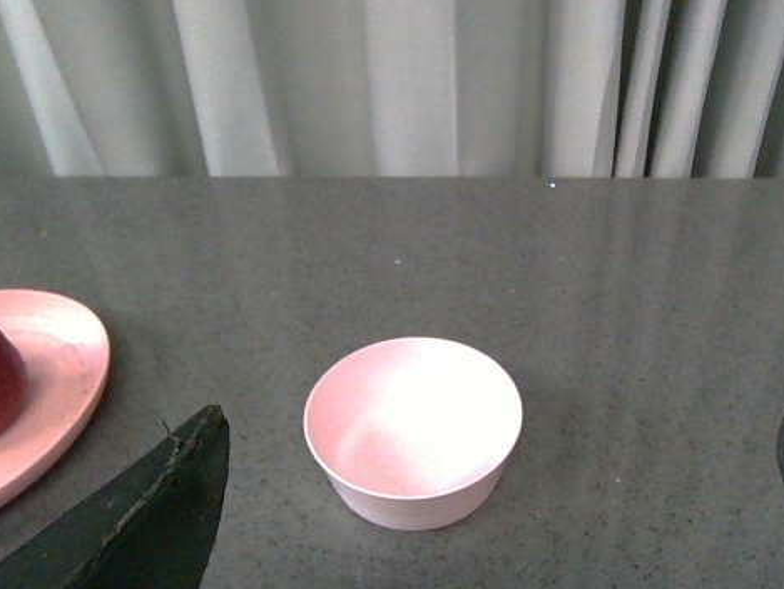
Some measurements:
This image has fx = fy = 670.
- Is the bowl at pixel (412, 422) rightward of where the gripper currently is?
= No
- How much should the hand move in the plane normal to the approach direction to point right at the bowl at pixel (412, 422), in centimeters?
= left by 3.2; down by 22.1
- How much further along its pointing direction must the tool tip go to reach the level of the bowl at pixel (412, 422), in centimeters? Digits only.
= 24.2
